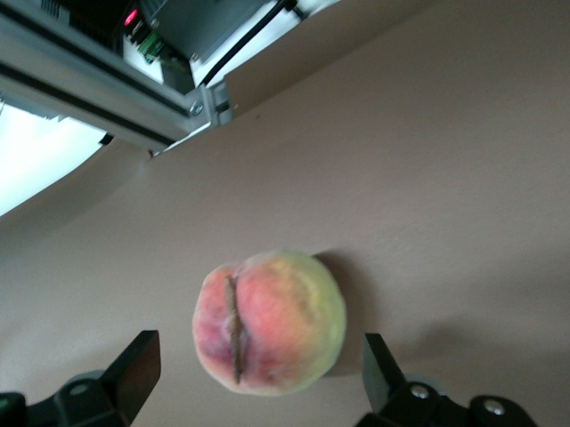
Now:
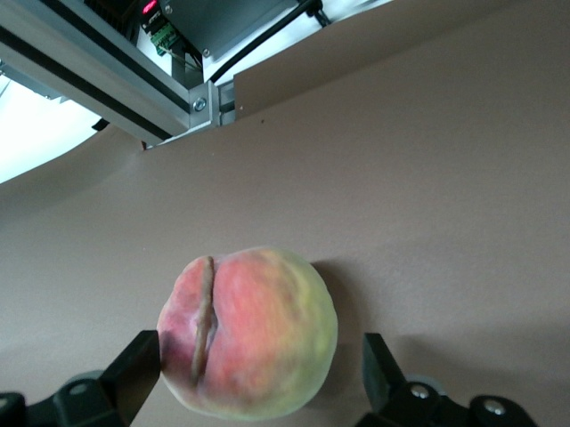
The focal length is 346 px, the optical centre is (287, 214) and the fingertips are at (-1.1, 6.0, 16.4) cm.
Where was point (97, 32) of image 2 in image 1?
[91, 55]
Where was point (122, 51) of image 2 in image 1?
[116, 68]
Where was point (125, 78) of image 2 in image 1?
[121, 93]
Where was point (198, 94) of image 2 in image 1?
[193, 99]
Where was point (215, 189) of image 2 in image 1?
[223, 186]
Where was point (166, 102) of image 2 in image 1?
[163, 110]
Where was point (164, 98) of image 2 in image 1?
[161, 106]
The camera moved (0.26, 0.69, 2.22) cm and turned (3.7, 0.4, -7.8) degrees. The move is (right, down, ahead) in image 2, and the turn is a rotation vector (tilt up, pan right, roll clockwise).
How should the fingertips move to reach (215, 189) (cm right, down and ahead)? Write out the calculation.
Same point in image 1: (223, 186)
Lens distortion: small, but the parallax is too slight for a reliable depth
Estimated depth: about 24.9 cm
Right of the camera = (x - centre x) * depth / focal length = (215 - 287) * 24.9 / 346 = -5.2 cm
Down from the camera = (y - centre y) * depth / focal length = (189 - 214) * 24.9 / 346 = -1.8 cm
Offset = (right, down, depth) - fingertips = (-5.2, -1.8, 24.9) - (-1.1, 6.0, 16.4) = (-4.1, -7.8, 8.5) cm
If I closed now, would that point be between the fingertips? no
